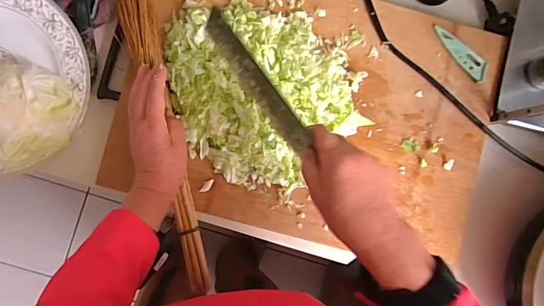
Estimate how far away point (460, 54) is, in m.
0.52
